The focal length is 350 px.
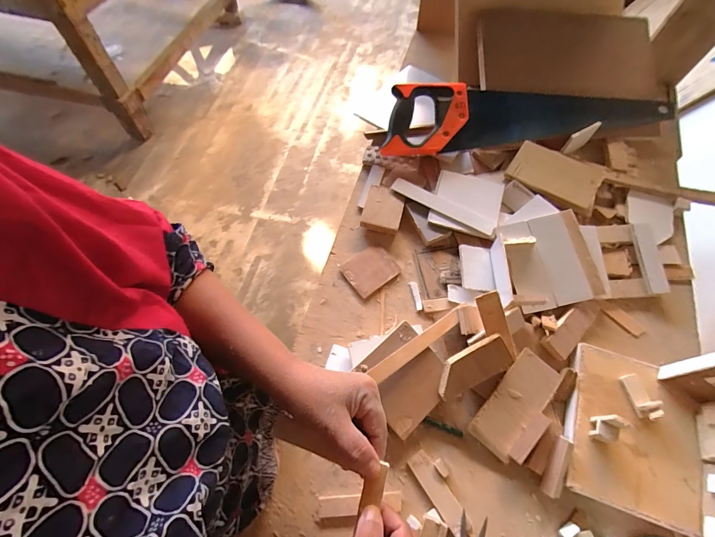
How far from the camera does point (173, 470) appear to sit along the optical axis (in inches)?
9.69

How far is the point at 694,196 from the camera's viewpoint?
21.85 inches

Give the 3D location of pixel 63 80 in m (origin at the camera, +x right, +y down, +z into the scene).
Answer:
(-1.651, -1.060, 2.039)

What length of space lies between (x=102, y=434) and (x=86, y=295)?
86mm

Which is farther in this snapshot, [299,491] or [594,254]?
[594,254]

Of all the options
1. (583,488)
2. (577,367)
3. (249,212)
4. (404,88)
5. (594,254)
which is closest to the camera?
(583,488)

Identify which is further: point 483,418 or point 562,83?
point 562,83

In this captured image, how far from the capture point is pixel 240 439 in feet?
1.19

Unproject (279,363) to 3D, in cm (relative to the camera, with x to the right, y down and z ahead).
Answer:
(-7.3, 9.0, 33.3)

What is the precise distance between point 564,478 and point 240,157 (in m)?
1.80

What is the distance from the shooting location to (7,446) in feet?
0.57

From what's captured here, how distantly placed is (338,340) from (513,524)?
29.4cm

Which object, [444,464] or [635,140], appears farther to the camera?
[635,140]

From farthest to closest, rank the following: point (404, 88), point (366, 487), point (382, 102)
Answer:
point (382, 102) > point (404, 88) > point (366, 487)

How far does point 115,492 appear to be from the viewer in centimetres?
21.1

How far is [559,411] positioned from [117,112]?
2094 mm

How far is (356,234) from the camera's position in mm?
556

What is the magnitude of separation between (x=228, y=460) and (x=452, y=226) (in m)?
0.42

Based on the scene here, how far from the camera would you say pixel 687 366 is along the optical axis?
0.39 metres

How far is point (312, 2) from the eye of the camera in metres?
2.25

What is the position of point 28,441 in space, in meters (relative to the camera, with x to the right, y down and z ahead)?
(-0.164, 0.087, 0.181)

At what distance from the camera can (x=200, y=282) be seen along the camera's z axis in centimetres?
36.9

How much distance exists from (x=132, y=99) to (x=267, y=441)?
1834 millimetres
